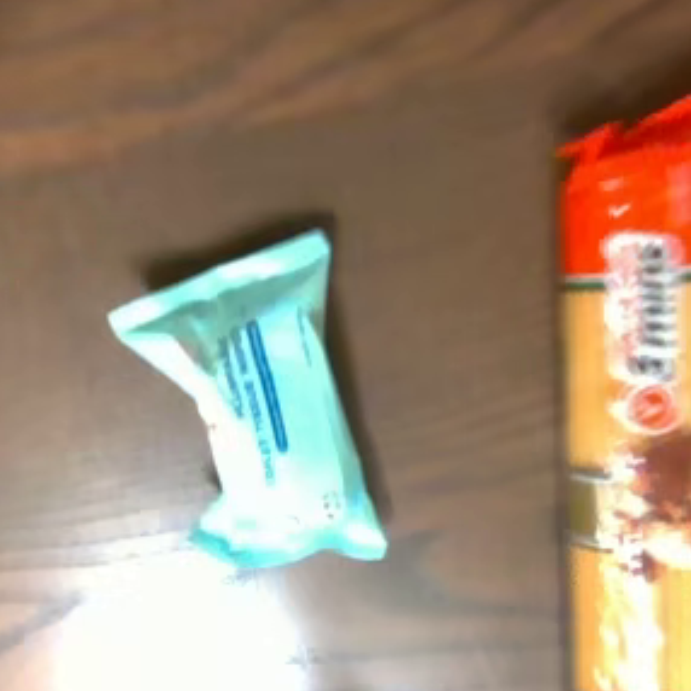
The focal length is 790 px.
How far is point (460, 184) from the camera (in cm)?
31.6
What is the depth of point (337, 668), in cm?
35.3
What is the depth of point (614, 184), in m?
0.283
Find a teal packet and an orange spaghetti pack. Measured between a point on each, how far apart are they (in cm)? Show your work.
Teal packet: at (262, 424), depth ≈ 29.1 cm
Orange spaghetti pack: at (684, 448), depth ≈ 29.6 cm
Offset across the image ≈ 16.0 cm
Depth offset = 29.6 − 29.1 = 0.5 cm
Distance = √(offset across the image² + depth offset²) = √(16.0² + 0.5²) = 16.0 cm
